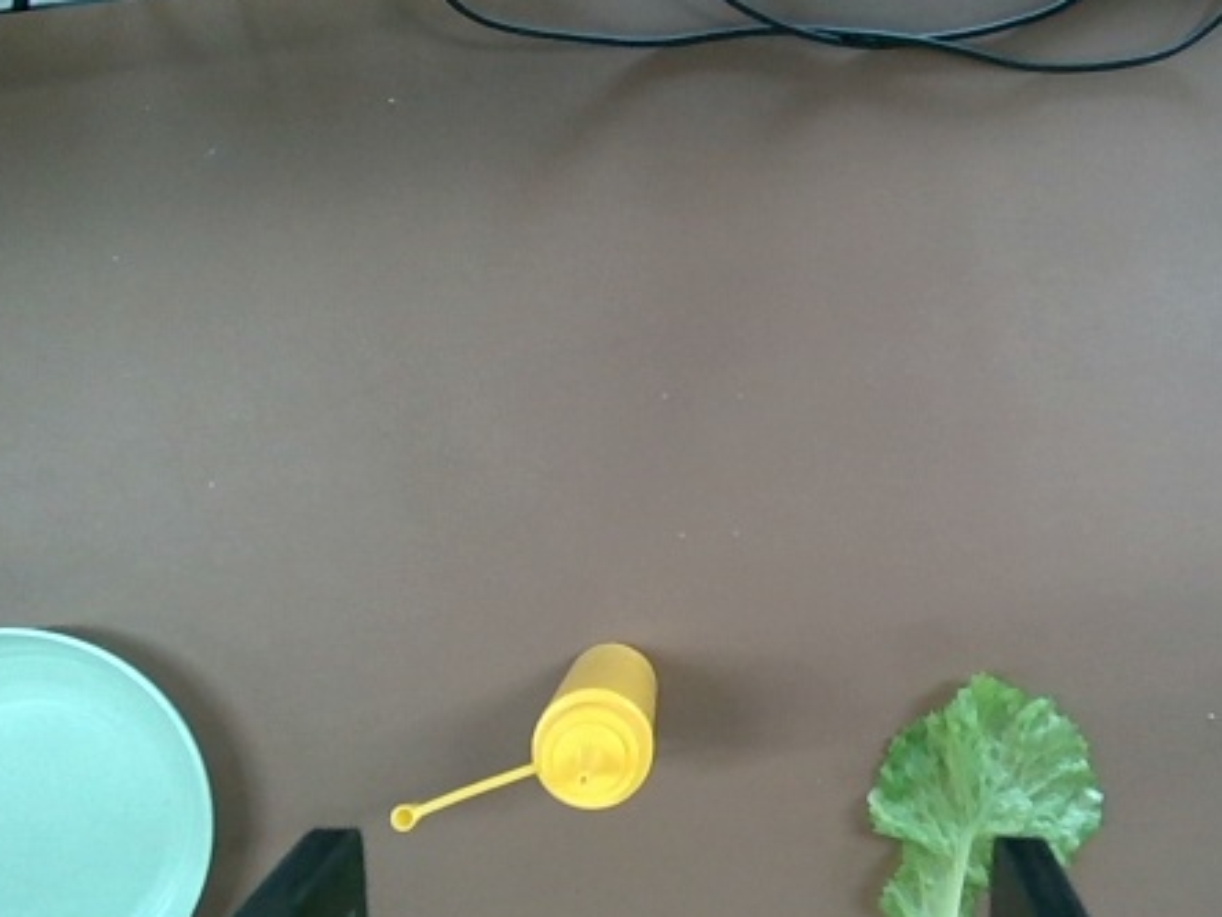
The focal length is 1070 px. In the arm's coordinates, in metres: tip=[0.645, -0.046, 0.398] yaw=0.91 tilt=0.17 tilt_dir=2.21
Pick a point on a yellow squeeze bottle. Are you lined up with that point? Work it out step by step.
Yellow squeeze bottle: pixel (595, 728)
Spot straight below the gripper: (697, 626)
Error right in the image ≈ -0.040 m
Error up in the image ≈ -0.026 m
Image right, in the arm's axes = (cos(yaw), sin(yaw)) = (cos(0.91), sin(0.91)) = (0.614, 0.790)
Image up, in the arm's axes = (-sin(yaw), cos(yaw)) = (-0.790, 0.614)
Move = error right × image right + error up × image up = -0.040 × (0.614, 0.790) + (-0.026) × (-0.790, 0.614) = (-0.004, -0.048) m
Goal = tip + move = (0.645, -0.046) + (-0.004, -0.048) = (0.641, -0.094) m
Distance to move = √((-0.004)² + (-0.048)²) = 0.048 m
Lined up (within 0.02 m)? 0.048 ≥ 0.02, so no
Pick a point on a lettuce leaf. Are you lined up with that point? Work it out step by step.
Lettuce leaf: pixel (992, 764)
Spot straight below the gripper: (697, 626)
Error right in the image ≈ 0.153 m
Error up in the image ≈ -0.075 m
Image right, in the arm's axes = (cos(yaw), sin(yaw)) = (cos(0.91), sin(0.91)) = (0.614, 0.790)
Image up, in the arm's axes = (-sin(yaw), cos(yaw)) = (-0.790, 0.614)
Move = error right × image right + error up × image up = 0.153 × (0.614, 0.790) + (-0.075) × (-0.790, 0.614) = (0.153, 0.075) m
Goal = tip + move = (0.645, -0.046) + (0.153, 0.075) = (0.798, 0.029) m
Distance to move = √(0.153² + 0.075²) = 0.170 m
Lined up (within 0.02 m)? 0.170 ≥ 0.02, so no
